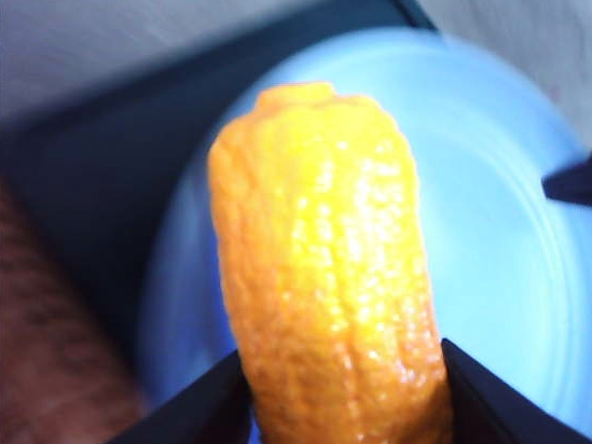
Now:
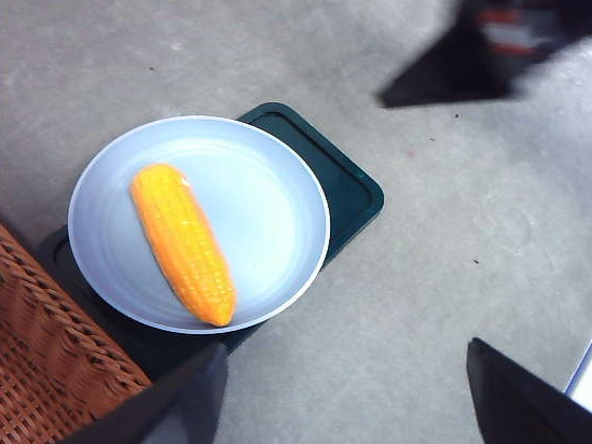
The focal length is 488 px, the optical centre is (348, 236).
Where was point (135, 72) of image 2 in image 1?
out of view
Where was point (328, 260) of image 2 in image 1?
hidden
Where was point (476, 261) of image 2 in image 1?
out of view
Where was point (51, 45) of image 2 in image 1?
out of view
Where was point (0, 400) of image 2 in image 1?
out of view
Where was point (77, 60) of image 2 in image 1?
out of view
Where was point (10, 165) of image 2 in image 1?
out of view
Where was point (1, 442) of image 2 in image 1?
out of view
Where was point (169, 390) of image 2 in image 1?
on the gripper
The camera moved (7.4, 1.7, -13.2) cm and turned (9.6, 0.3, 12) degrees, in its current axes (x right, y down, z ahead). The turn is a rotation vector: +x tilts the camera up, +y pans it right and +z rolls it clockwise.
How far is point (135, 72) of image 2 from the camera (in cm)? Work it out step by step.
Match in image 1: out of view, so can't triangulate
Depth ≈ 50.1 cm
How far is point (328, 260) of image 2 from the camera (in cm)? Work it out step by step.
Match in image 1: hidden, so can't triangulate
Depth ≈ 44.4 cm
